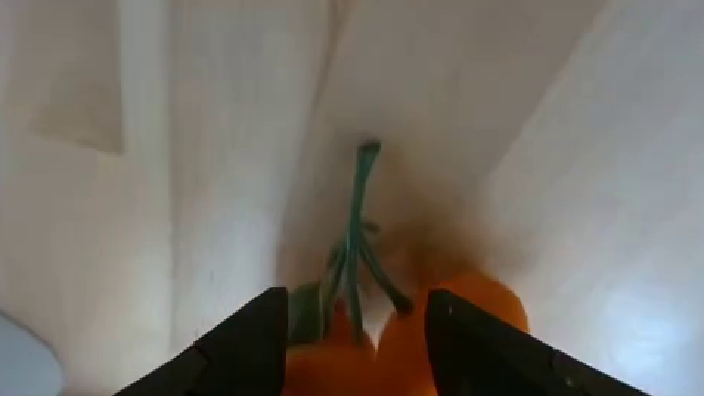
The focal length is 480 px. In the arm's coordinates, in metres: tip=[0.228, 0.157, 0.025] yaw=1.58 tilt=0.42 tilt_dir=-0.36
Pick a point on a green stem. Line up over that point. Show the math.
Green stem: at (353, 235)
Going straight down, the gripper lands at: (370, 213)
Error right in the image ~ -0.004 m
Error up in the image ~ -0.007 m
Image right, in the arm's axes = (cos(yaw), sin(yaw)) = (cos(1.58), sin(1.58)) = (-0.009, 1.000)
Image up, in the arm's axes = (-sin(yaw), cos(yaw)) = (-1.000, -0.009)
Move = error right * image right + error up * image up = -0.004 * (-0.009, 1.000) + (-0.007) * (-1.000, -0.009) = (0.007, -0.004) m
Target = tip + move = (0.228, 0.157) + (0.007, -0.004) = (0.235, 0.153) m
Distance to move = sqrt(0.007**2 + (-0.004)**2) = 0.008 m
Already lined up (within 0.02 m)? 0.008 < 0.02, so yes
